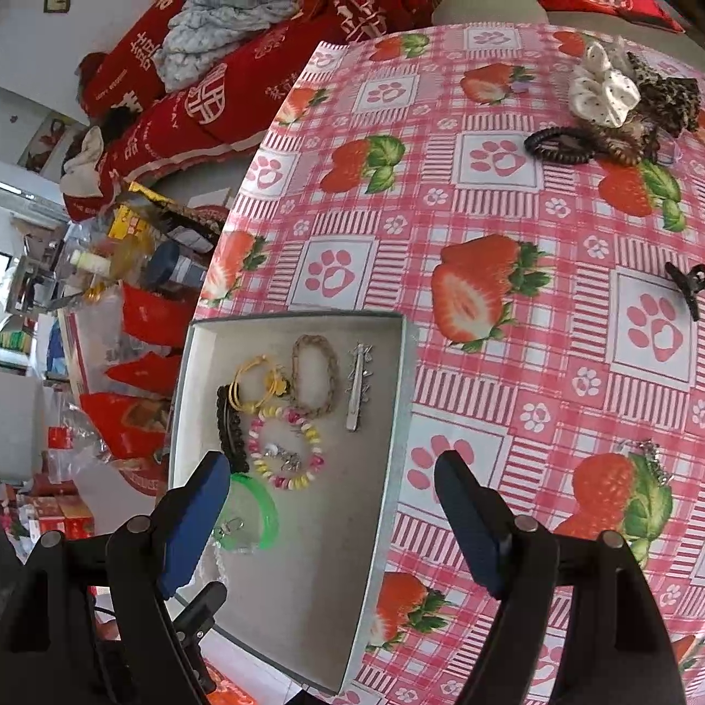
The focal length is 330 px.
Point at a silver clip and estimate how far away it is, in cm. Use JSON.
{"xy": [362, 354], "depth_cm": 23.5}
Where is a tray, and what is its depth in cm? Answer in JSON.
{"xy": [302, 598], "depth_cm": 23.0}
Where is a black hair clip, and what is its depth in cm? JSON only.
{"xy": [232, 446], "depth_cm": 28.2}
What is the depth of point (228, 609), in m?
0.265
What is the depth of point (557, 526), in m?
0.155
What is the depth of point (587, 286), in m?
0.167
